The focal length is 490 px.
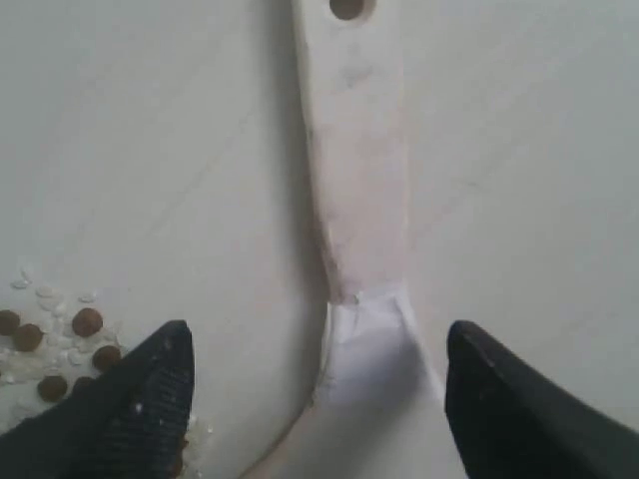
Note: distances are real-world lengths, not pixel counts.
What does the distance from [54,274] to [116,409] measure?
3.37 inches

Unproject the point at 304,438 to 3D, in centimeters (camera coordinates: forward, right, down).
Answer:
(14.9, -0.4, 6.6)

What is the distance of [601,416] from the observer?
0.079 meters

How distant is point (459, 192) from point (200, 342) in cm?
9.0

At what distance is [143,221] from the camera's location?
0.478 feet

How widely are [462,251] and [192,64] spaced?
0.094 metres

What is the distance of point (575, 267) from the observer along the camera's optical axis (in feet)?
0.479

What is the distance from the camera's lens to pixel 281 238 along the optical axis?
0.146m

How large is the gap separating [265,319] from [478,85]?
3.63 inches

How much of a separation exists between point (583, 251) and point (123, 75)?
0.141 meters

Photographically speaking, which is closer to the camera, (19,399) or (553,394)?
(553,394)

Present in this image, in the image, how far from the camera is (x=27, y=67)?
13.8 cm

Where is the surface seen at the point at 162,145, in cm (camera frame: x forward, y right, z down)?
(14.2, -4.5, -2.1)

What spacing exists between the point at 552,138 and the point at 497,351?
6.9 cm

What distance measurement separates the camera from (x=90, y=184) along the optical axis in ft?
0.472

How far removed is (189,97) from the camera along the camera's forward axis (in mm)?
139

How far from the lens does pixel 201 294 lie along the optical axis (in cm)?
15.0

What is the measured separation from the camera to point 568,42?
0.443 ft

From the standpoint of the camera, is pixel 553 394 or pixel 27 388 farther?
pixel 27 388

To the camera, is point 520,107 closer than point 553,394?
No

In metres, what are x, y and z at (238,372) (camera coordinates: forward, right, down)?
(0.154, -0.025, 0.048)
